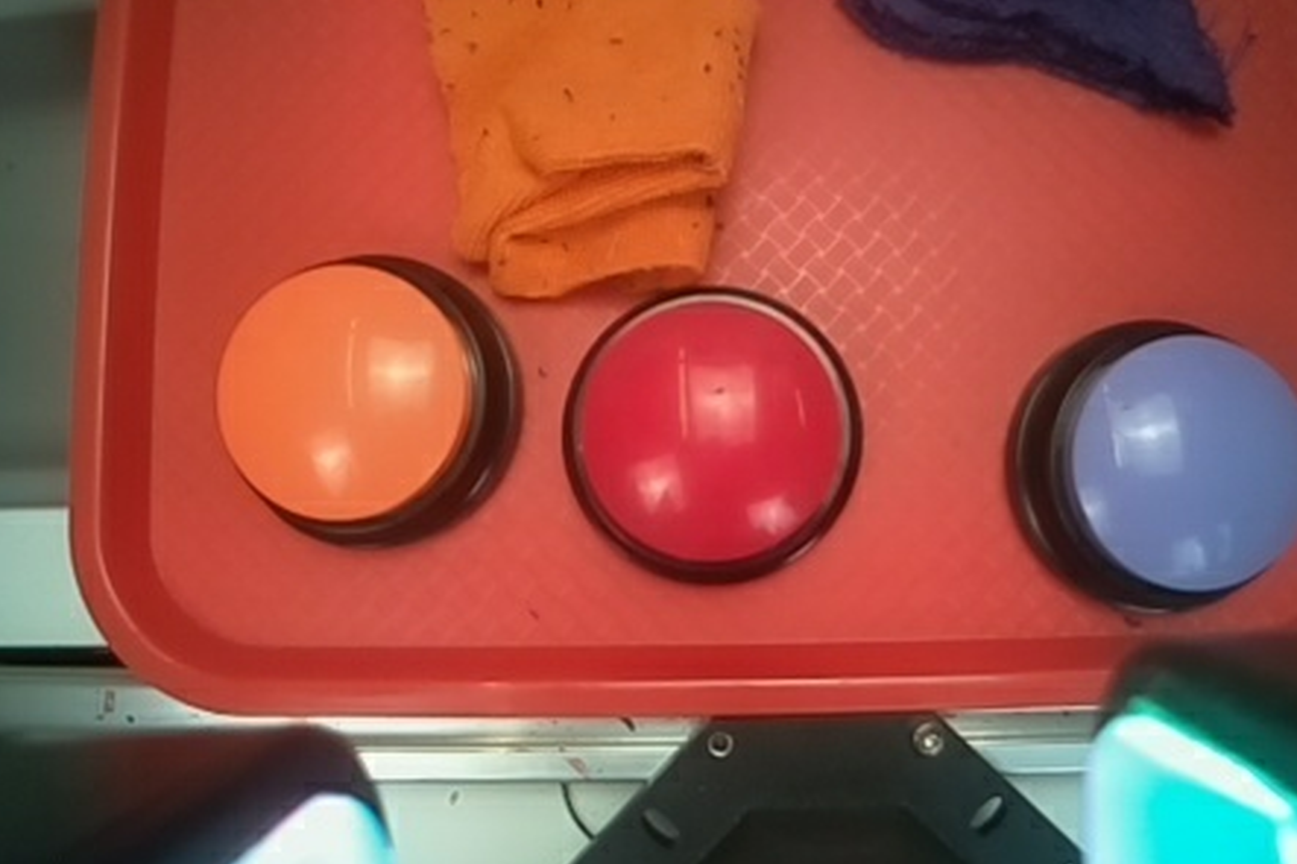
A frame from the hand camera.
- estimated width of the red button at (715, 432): 8.5 centimetres.
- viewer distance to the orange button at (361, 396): 27.1 centimetres.
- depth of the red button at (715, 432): 27.2 centimetres.
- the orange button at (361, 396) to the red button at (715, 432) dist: 10.1 centimetres.
